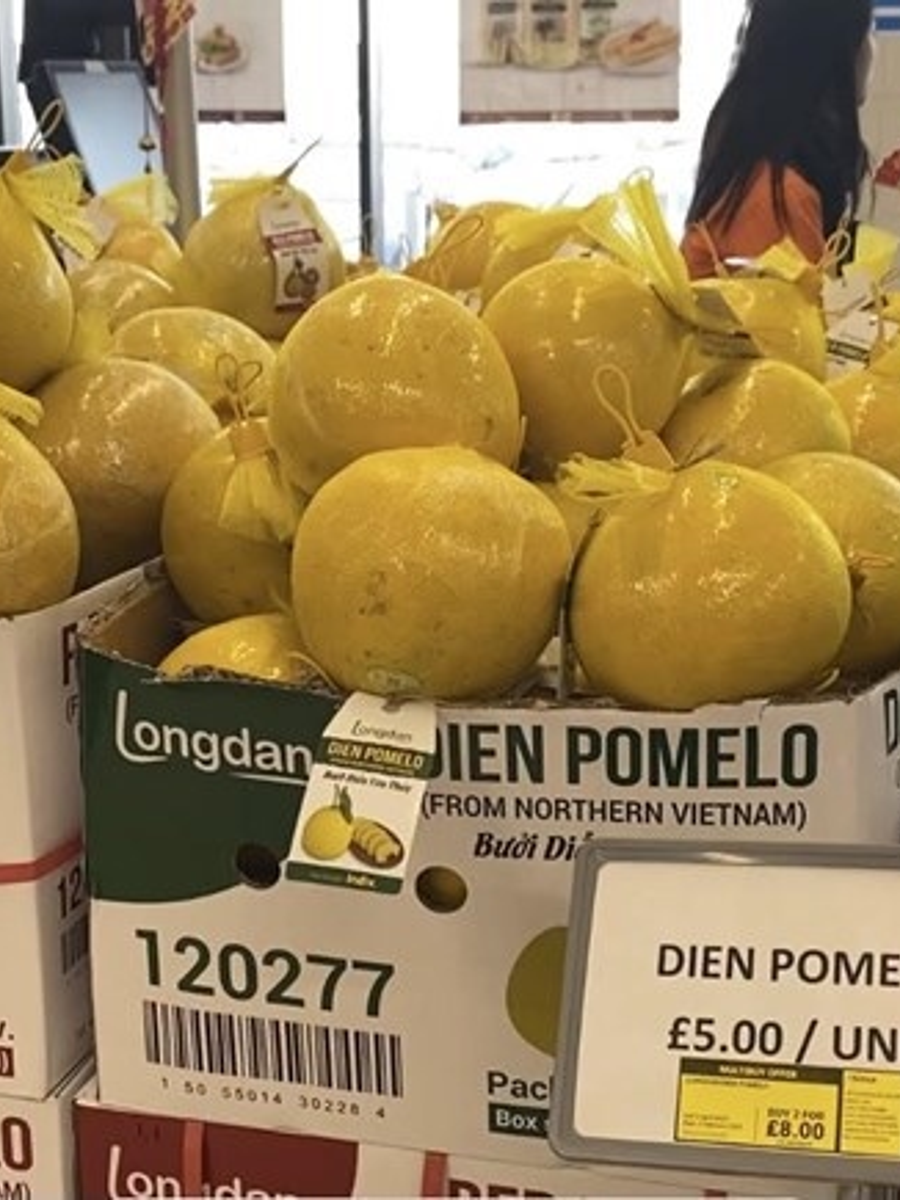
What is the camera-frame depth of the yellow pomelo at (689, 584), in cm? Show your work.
Edge pixels: (571, 587), (853, 587)
Physical size parallel to the image plane ≈ 14.0 cm
Size in pixels = 853 - 571 = 282 px
Focal length ≈ 1830 px
Distance = focal length · physical size / size in pixels = 1830 · 14.0 / 282 = 90.9 cm
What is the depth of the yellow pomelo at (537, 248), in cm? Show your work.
Edge pixels: (474, 293), (584, 237)
Physical size parallel to the image plane ≈ 8.7 cm
Size in pixels = √((584 - 474)² + (293 - 237)²) = 123 px
Distance = focal length · physical size / size in pixels = 1830 · 8.7 / 123 = 129.4 cm
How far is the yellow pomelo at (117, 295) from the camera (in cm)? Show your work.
Edge pixels: (74, 295), (176, 295)
Physical size parallel to the image plane ≈ 8.7 cm
Size in pixels = 176 - 74 = 102 px
Distance = focal length · physical size / size in pixels = 1830 · 8.7 / 102 = 156.1 cm
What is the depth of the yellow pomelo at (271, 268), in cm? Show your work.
Edge pixels: (211, 203), (341, 282)
Physical size parallel to the image plane ≈ 13.5 cm
Size in pixels = √((341 - 211)² + (282 - 203)²) = 152 px
Distance = focal length · physical size / size in pixels = 1830 · 13.5 / 152 = 162.5 cm
